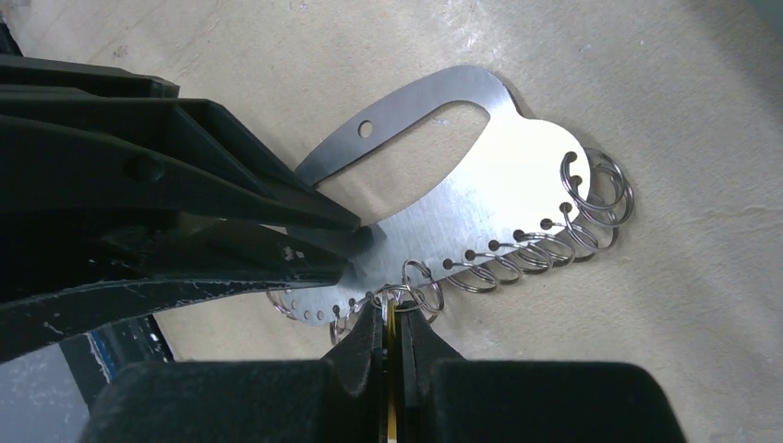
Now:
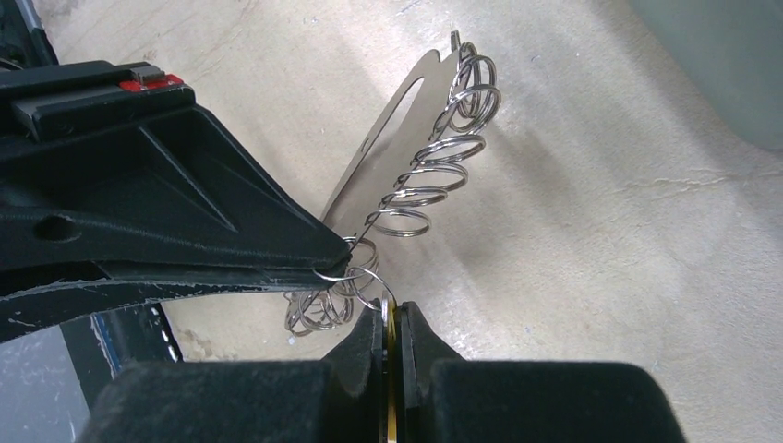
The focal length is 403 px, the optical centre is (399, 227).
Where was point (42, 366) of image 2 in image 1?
[48, 388]
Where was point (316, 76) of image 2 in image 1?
[309, 74]
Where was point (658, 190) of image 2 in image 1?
[750, 220]
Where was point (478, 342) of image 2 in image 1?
hidden
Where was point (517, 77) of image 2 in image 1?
[560, 73]
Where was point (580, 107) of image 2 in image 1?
[644, 112]
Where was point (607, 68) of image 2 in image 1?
[682, 60]
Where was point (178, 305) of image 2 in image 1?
[179, 331]
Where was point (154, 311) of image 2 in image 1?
[154, 337]
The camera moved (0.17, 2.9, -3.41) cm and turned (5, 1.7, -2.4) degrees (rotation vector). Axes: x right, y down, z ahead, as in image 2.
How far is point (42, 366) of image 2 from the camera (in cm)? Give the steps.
In image 1: (48, 388)
Lens distortion: small
With the camera's turn undone = (48, 388) rotated by (-5, -1.7, 2.4) degrees = (4, 419)
Parallax in y = 419 - 366 = 53 px
Pixels from centre = 419 - 227 = 192 px
Depth = (focal length * move down - pixels from centre * move ahead) / parallax = (403 * 2.9 - 192 * (-3.41)) / 53 = (1168.7 - (-654.72)) / 53 = 1823.42 / 53 = 34.4 cm
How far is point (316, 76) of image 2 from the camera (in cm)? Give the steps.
In image 1: (309, 74)
Lens distortion: small
With the camera's turn undone = (309, 74) rotated by (-5, -1.7, 2.4) degrees = (305, 108)
Parallax in y = 108 - 76 = 32 px
Pixels from centre = 108 - 227 = -119 px
Depth = (focal length * move down - pixels from centre * move ahead) / parallax = (403 * 2.9 - (-119) * (-3.41)) / 32 = (1168.7 - 405.79) / 32 = 762.91 / 32 = 23.8 cm
